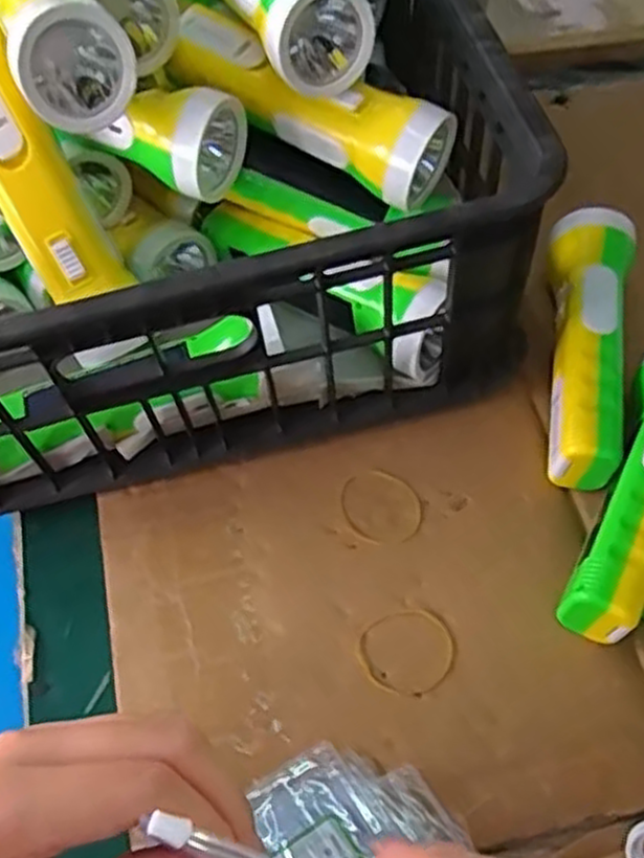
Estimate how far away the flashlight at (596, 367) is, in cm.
44.8
